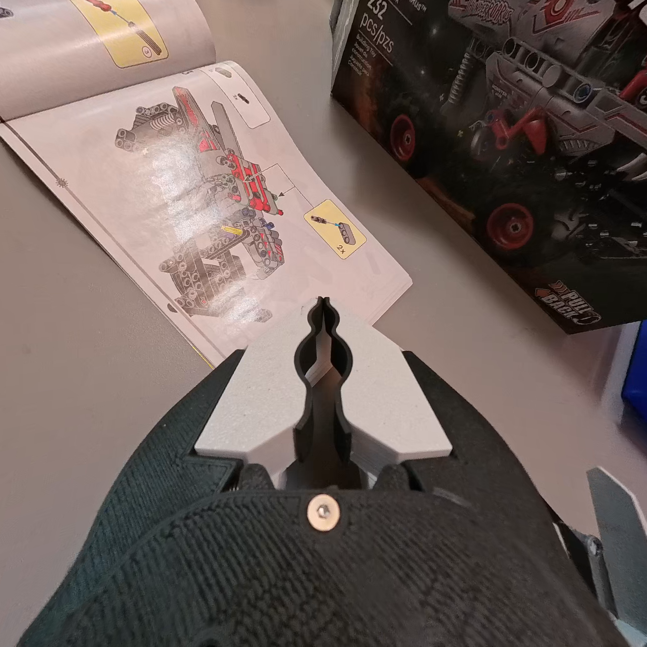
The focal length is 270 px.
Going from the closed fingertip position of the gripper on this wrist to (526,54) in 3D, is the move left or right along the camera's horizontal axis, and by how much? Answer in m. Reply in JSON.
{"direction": "right", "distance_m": 0.098}

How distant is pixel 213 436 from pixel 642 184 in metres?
0.219

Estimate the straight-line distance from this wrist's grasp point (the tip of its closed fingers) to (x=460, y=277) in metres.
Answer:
0.110

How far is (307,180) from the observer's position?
17.8 cm

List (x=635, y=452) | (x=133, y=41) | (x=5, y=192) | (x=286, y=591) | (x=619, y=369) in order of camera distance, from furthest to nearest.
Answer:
1. (x=619, y=369)
2. (x=635, y=452)
3. (x=133, y=41)
4. (x=5, y=192)
5. (x=286, y=591)

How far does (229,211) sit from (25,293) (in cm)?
9.7

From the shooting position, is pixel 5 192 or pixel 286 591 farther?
pixel 5 192

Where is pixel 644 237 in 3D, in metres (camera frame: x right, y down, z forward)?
(0.174, -0.046, 0.147)

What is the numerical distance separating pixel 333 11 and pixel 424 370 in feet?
0.981

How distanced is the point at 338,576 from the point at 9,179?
0.200 meters

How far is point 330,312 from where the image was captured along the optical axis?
12.2cm

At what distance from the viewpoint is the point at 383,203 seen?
19.3cm

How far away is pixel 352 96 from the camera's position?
0.196 metres

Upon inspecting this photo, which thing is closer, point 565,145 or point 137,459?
point 137,459

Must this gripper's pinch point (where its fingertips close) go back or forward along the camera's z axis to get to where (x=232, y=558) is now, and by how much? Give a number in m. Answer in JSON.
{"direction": "back", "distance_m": 0.109}

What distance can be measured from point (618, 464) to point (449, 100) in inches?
10.66

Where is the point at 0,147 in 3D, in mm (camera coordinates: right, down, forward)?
(-152, -83, 128)

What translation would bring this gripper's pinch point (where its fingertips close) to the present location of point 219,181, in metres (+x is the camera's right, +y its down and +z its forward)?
(-0.059, -0.066, 0.001)

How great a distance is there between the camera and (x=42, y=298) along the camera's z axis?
0.385ft

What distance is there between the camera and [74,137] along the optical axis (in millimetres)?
131

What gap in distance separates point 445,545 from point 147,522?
5.4 cm

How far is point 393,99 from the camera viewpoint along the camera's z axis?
18.0 centimetres

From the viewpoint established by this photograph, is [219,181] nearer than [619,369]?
Yes

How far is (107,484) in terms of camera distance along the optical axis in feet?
0.353

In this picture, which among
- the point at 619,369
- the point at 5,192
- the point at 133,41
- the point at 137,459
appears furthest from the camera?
the point at 619,369

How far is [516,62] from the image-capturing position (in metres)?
0.134

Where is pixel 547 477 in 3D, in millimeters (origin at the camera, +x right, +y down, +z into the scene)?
(141, 97, 171)
